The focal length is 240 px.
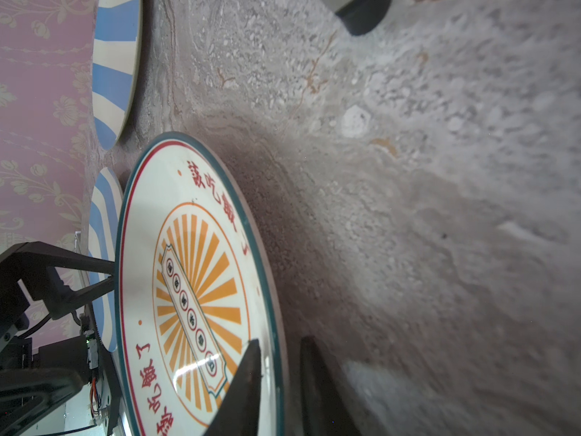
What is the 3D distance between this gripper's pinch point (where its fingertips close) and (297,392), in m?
0.023

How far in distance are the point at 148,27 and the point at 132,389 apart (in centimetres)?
29.3

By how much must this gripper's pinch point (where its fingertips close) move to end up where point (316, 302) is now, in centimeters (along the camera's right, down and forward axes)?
(1.5, -1.8, 0.1)

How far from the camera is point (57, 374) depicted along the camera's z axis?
0.406 feet

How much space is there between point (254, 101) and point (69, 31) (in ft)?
1.837

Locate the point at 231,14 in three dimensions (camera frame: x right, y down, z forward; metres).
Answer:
(-0.033, -0.105, 0.131)

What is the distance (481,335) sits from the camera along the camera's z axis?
64 mm

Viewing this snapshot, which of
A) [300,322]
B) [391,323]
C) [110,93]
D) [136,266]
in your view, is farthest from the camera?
[110,93]

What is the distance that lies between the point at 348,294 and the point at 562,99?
70 millimetres

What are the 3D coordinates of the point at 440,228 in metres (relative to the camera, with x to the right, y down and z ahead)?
(0.041, 0.003, 0.069)

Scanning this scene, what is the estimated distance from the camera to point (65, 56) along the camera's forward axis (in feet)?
1.413

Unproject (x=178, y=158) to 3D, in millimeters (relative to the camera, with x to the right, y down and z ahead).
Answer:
(-65, -32, 138)

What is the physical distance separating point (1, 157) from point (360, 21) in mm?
648

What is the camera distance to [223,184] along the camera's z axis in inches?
3.84

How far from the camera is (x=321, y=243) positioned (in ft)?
0.310

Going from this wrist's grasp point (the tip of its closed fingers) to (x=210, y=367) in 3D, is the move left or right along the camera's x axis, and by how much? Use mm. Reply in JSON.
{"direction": "left", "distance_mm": 41}

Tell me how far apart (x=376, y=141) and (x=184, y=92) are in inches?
5.91

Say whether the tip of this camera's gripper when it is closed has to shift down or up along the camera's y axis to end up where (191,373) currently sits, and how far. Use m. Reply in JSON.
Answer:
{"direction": "down", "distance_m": 0.045}

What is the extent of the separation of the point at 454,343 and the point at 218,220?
0.107m

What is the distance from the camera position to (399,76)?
7.5 cm

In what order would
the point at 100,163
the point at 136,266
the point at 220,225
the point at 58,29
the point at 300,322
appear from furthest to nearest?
the point at 58,29
the point at 100,163
the point at 136,266
the point at 220,225
the point at 300,322

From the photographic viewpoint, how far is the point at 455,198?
2.62 inches

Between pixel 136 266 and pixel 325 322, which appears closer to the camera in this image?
pixel 325 322

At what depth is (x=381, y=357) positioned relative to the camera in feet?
0.263

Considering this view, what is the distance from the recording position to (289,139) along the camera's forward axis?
0.104m

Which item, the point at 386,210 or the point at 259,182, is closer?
the point at 386,210
